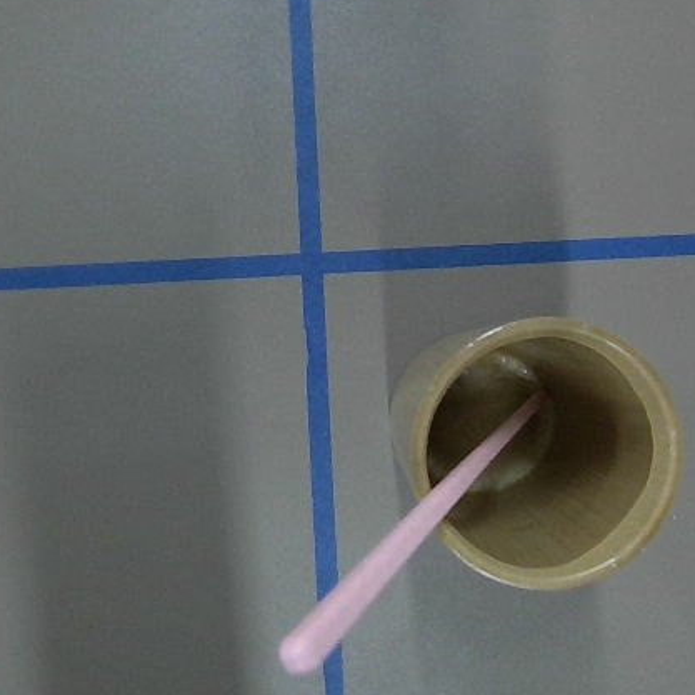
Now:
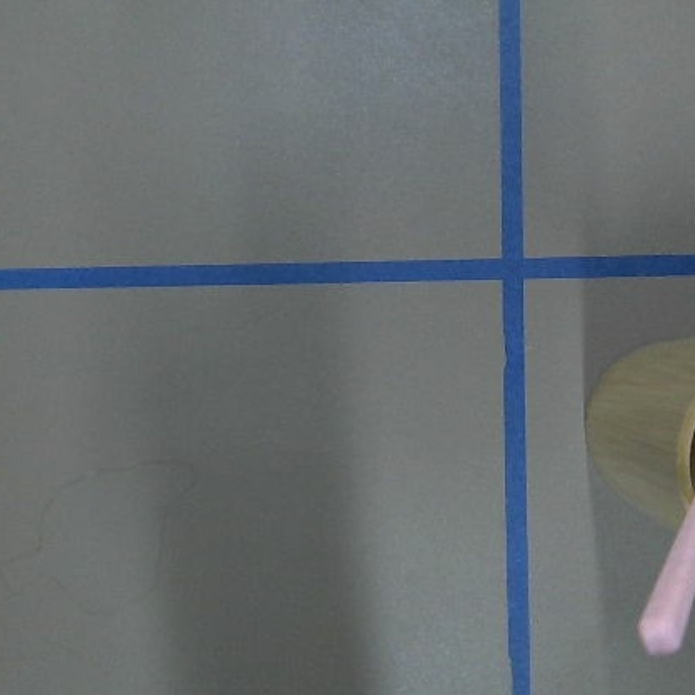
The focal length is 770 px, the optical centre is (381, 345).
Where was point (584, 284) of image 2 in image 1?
[382, 277]
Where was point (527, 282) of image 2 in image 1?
[327, 277]
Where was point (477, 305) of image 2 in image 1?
[278, 302]
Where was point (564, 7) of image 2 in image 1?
out of view
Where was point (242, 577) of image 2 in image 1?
[41, 595]
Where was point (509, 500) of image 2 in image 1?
[316, 500]
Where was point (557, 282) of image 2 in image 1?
[357, 276]
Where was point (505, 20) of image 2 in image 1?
[296, 9]
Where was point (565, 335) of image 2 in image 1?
[367, 330]
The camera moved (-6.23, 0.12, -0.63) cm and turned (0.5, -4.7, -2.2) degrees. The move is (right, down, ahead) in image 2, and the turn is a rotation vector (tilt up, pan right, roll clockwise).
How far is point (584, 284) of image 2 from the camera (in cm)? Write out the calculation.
Match in image 1: (382, 277)
Lens distortion: small
With the camera's turn undone = (382, 277) rotated by (-0.5, 4.7, 2.2) degrees = (448, 285)
Disparity in x = 448 − 584 = -136 px
Pixels from centre = 448 − 381 = 67 px
Depth = (focal length × move right − pixels from centre × move ahead) / disparity = (770 × (-6.23) − 67 × (-0.63)) / (-136) = (-4797.1 − (-42.21)) / (-136) = -4754.89 / (-136) = 35.0 cm
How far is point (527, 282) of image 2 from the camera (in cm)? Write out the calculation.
Match in image 1: (327, 277)
Lens distortion: small
With the camera's turn undone = (327, 277) rotated by (-0.5, 4.7, 2.2) degrees = (393, 283)
Disparity in x = 393 − 527 = -134 px
Pixels from centre = 393 − 381 = 12 px
Depth = (focal length × move right − pixels from centre × move ahead) / disparity = (770 × (-6.23) − 12 × (-0.63)) / (-134) = (-4797.1 − (-7.56)) / (-134) = -4789.54 / (-134) = 35.7 cm
